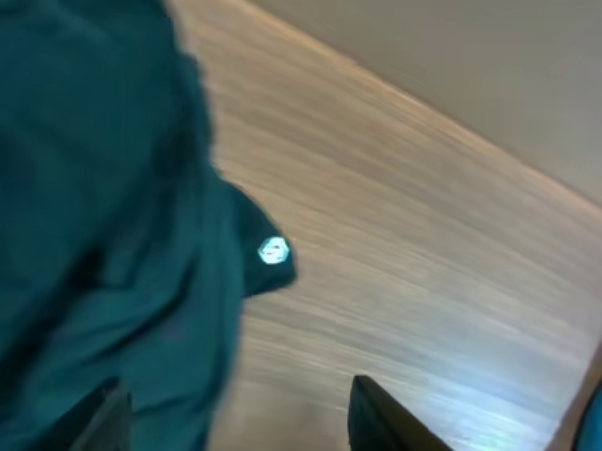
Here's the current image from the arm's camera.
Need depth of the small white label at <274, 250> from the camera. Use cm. ~32.4cm.
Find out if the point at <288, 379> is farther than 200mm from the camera Yes.
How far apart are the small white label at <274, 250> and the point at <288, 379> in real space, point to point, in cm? ~9.2cm.
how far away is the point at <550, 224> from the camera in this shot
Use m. ~0.493m.
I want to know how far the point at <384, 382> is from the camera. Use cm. ~36.8cm.
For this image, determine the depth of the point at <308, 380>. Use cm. ~33.9cm.
